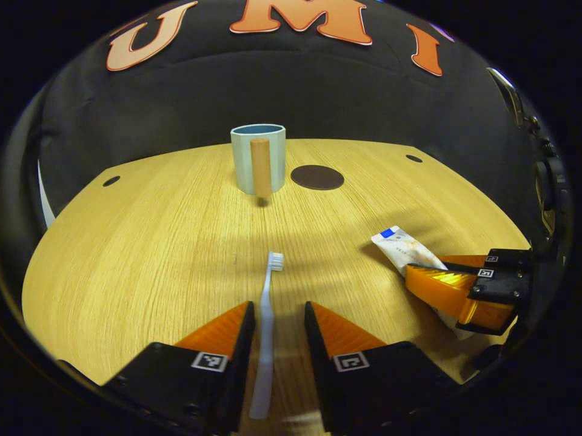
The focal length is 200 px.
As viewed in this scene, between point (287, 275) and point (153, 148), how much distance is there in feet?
1.900

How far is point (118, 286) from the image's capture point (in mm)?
143

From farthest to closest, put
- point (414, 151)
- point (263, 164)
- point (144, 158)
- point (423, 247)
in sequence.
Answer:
point (414, 151) > point (144, 158) > point (263, 164) > point (423, 247)

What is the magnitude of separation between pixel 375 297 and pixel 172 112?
61.7cm

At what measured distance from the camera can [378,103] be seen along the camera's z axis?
0.424m

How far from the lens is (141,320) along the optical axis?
120mm

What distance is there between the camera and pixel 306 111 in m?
0.453

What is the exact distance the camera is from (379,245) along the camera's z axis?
0.591 feet

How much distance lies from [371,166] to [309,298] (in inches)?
13.86

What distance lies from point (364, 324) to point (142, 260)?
0.255m

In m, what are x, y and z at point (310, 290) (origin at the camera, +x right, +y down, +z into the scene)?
(0.019, 0.077, 0.169)

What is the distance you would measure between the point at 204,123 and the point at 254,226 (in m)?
0.409

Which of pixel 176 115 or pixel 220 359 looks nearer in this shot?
pixel 220 359

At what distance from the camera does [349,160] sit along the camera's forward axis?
0.409 metres

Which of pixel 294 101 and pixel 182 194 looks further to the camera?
pixel 294 101

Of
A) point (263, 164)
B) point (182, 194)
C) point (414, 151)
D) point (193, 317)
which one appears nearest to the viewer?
point (193, 317)

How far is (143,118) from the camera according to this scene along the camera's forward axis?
361 mm

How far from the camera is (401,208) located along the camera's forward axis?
0.276 metres

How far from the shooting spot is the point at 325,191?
11.90 inches

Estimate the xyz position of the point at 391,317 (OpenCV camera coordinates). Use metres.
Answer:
(0.097, 0.105, 0.142)

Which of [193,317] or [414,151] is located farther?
[414,151]

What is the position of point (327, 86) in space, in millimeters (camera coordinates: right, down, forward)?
(106, -401, 400)

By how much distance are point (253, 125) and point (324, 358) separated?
0.318 meters
